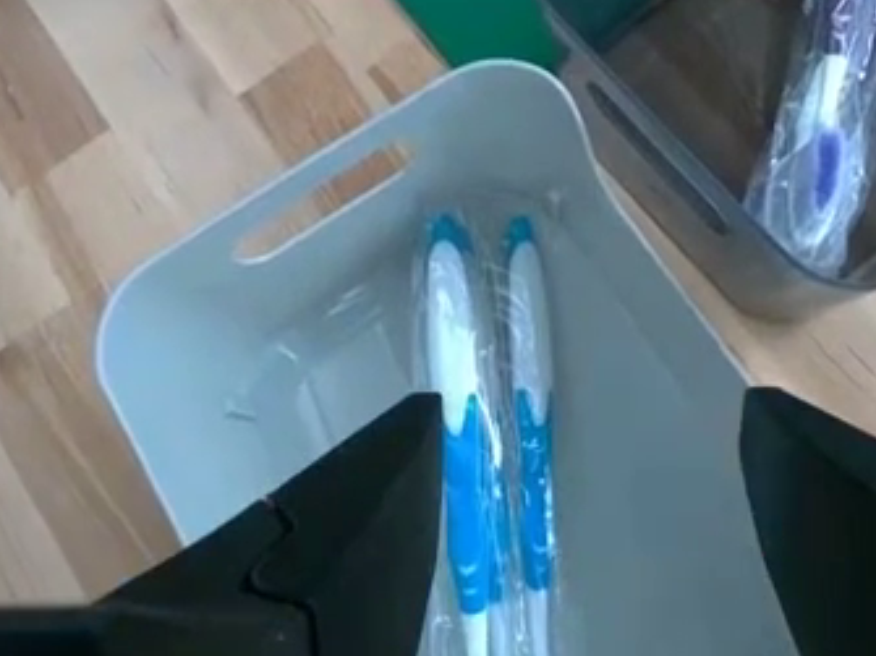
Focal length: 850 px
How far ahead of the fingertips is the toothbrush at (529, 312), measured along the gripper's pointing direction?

15.3cm

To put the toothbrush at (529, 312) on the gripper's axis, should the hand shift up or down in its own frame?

down

